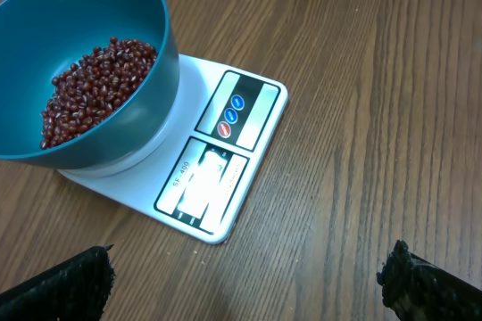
- Next target the teal bowl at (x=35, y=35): what gripper-frame move gets the fingertips there?
- 191 mm to the left, 61 mm up, 202 mm forward
- How far does the arm still need to advance before the fingertips are even with the white scale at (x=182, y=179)?
- 135 mm
- With respect to the gripper, is the white scale located on the left or on the right?
- left
